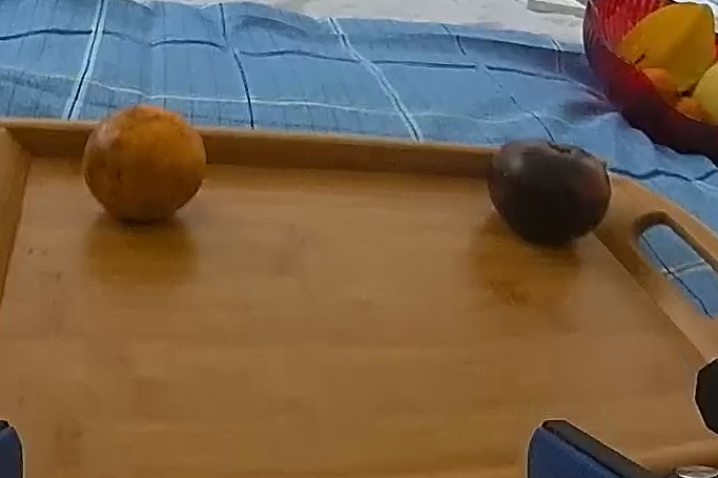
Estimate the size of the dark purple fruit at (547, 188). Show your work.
Actual size: about 5.2 cm
Opposite edges: (535, 246), (558, 144)
Size in pixels = sqrt((558 - 535)^2 + (246 - 144)^2) = 105 px
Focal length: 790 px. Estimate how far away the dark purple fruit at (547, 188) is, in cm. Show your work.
Distance from the camera = focal length * actual size / size in pixels = 790 * 5.2 / 105 = 39.1 cm
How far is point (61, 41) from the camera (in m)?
0.547
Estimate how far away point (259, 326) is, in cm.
29.6
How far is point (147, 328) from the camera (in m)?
0.284
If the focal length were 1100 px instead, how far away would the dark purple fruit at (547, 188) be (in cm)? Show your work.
Distance from the camera = focal length * actual size / size in pixels = 1100 * 5.2 / 105 = 54.5 cm
